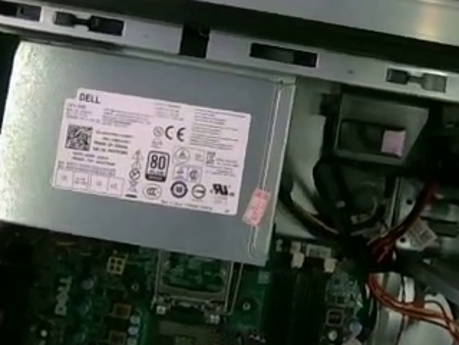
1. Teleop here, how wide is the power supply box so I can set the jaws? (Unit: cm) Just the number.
7.6
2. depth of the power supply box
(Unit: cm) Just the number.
23.6
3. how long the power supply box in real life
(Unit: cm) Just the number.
11.7
